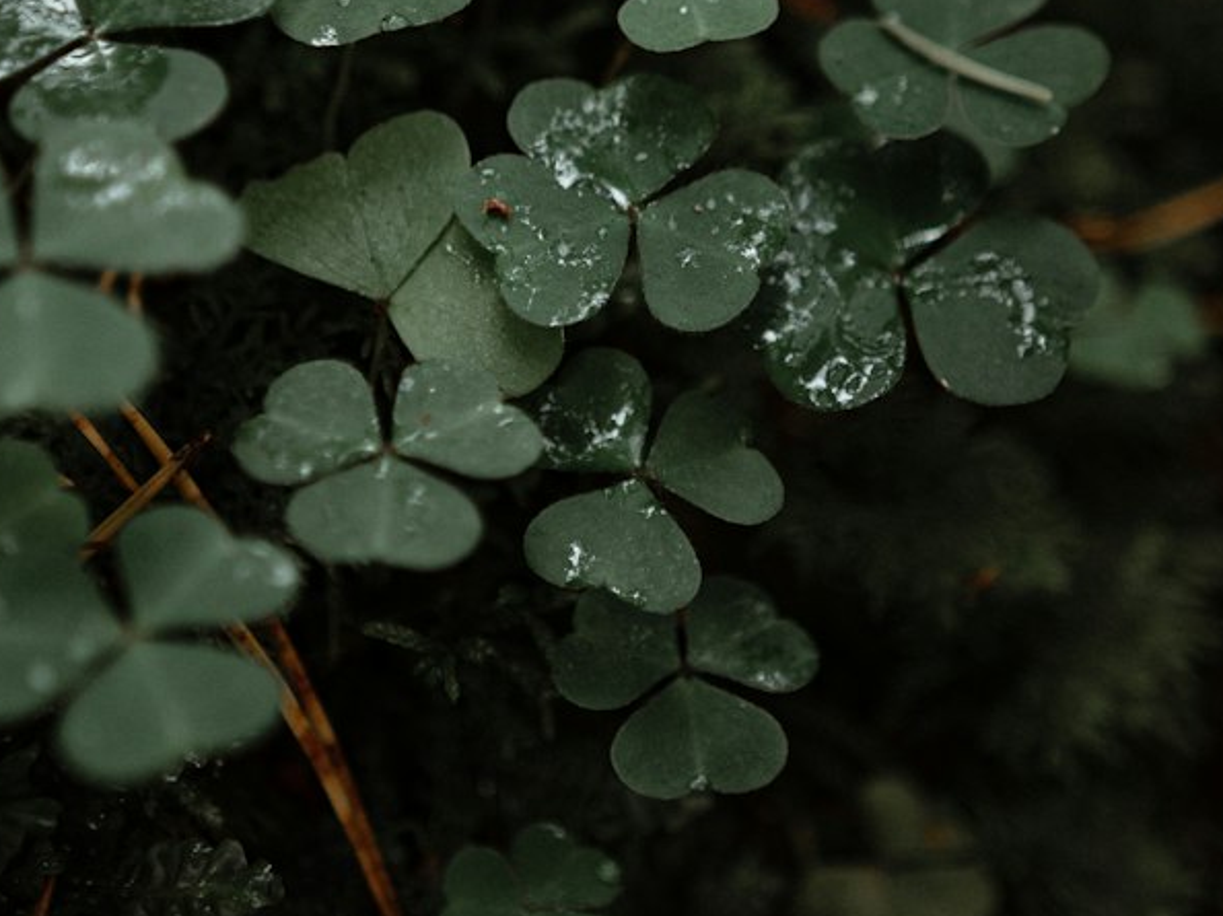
What is the depth value of the point at (468, 840)? Give it in meters. Number only.
0.192
Looking at this photo, is the point at (161, 657) or the green leaf at (962, 54) farther from where the picture was taken?
green leaf at (962, 54)
I want to know how far the brown pine needle at (322, 762) is from the camera. Give it in meters. Number only.
0.189
what depth is the point at (29, 569) at
Give it in meters. Number only.
0.158
